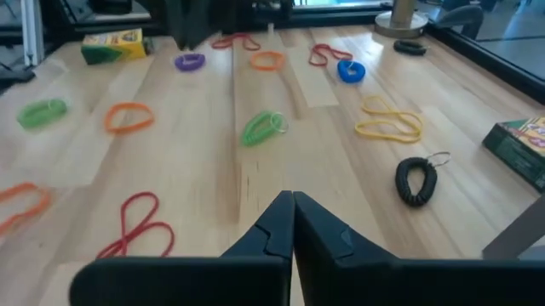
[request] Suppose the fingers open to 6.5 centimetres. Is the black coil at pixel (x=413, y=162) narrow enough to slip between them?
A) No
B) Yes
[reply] B)
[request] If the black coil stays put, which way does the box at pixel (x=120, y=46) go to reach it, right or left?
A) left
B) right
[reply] B)
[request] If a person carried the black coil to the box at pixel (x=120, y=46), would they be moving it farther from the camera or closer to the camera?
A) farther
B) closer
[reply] A)
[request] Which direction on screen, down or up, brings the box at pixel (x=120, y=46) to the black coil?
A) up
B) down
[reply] B)
